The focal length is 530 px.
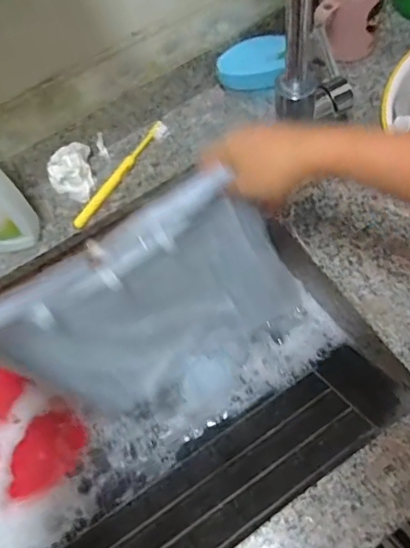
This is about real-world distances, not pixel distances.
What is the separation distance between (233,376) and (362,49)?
0.46m

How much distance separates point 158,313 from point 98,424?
18.7cm

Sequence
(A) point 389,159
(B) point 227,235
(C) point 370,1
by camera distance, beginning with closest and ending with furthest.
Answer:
1. (A) point 389,159
2. (B) point 227,235
3. (C) point 370,1

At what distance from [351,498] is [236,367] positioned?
0.730ft

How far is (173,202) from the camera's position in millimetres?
445

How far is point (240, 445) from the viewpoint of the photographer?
24.00 inches

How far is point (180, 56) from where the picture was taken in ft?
2.22

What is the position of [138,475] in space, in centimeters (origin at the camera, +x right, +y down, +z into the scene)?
(-7.5, 23.3, 61.2)

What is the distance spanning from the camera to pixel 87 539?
1.912 feet

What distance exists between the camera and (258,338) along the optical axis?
0.68 metres

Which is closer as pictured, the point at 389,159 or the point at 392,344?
the point at 389,159

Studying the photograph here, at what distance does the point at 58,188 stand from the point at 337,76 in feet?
1.17

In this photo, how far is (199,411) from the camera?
2.093ft

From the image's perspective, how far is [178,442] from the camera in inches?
24.72

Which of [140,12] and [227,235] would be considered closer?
[227,235]

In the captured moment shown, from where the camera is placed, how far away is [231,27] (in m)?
0.69

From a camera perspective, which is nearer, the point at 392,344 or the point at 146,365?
the point at 392,344

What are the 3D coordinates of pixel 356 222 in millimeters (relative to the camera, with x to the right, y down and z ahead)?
(179, -61, 619)

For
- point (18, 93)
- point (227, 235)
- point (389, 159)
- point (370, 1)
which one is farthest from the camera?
point (370, 1)

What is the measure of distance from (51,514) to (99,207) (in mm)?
359

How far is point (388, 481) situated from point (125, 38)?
539 mm

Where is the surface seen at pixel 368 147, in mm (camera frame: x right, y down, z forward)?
(106, -81, 341)

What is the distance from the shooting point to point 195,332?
2.138 ft
